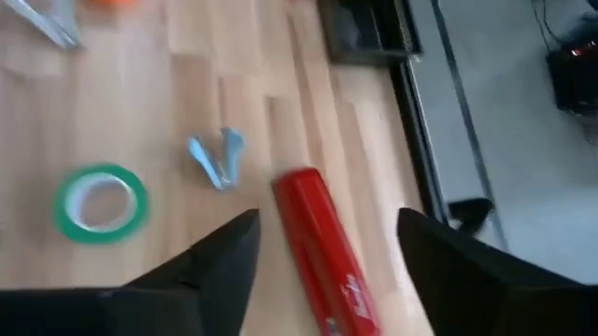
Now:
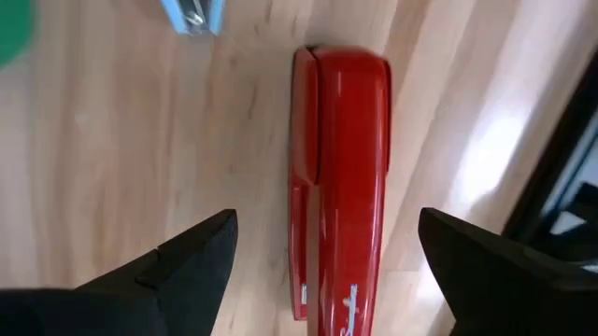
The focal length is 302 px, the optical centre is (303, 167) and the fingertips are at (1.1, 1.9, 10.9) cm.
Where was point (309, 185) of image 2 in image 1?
[304, 238]
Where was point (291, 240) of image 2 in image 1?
[307, 288]
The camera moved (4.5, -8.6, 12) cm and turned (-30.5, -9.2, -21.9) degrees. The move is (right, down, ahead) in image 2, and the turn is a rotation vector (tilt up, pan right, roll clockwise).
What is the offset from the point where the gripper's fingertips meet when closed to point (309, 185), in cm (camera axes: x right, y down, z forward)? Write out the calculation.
In image 1: (304, 238)
Lens distortion: small
With the camera's turn undone = (304, 238) rotated by (30.5, 9.2, 21.9) degrees = (358, 82)
Disparity in y = 82 - 185 = -103 px
Pixels from centre = 82 - 167 = -85 px
Depth = (focal length * move down - pixels from centre * move ahead) / disparity = (302 * (-8.6) - (-85) * 12) / (-103) = (-2597.2 - (-1020)) / (-103) = -1577.2 / (-103) = 15.3 cm
Right of the camera = (x - centre x) * depth / focal length = (309 - 303) * 15.3 / 302 = 0.3 cm
Down from the camera = (y - centre y) * depth / focal length = (185 - 167) * 15.3 / 302 = 0.9 cm
Offset = (right, down, depth) - fingertips = (0.3, 0.9, 15.3) - (1.1, 1.9, 10.9) = (-0.8, -1.0, 4.4) cm
Between the fingers? no
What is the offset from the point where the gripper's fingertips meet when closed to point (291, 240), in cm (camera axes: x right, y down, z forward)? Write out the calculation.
In image 1: (307, 288)
Lens distortion: small
With the camera's turn undone = (307, 288) rotated by (30.5, 9.2, 21.9) degrees = (341, 127)
Disparity in y = 127 - 240 = -113 px
Pixels from centre = 127 - 167 = -40 px
Depth = (focal length * move down - pixels from centre * move ahead) / disparity = (302 * (-8.6) - (-40) * 12) / (-113) = (-2597.2 - (-480)) / (-113) = -2117.2 / (-113) = 18.7 cm
Right of the camera = (x - centre x) * depth / focal length = (291 - 303) * 18.7 / 302 = -0.7 cm
Down from the camera = (y - centre y) * depth / focal length = (240 - 167) * 18.7 / 302 = 4.5 cm
Offset = (right, down, depth) - fingertips = (-0.7, 4.5, 18.7) - (1.1, 1.9, 10.9) = (-1.8, 2.6, 7.8) cm
Between the fingers? no
